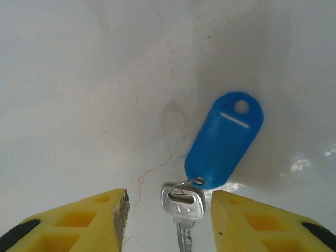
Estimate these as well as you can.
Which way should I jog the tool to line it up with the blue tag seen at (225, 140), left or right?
right

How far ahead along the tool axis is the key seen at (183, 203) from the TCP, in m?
0.013 m

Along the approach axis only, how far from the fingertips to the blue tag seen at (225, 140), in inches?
0.4 in

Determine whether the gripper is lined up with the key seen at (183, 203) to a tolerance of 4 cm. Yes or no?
yes

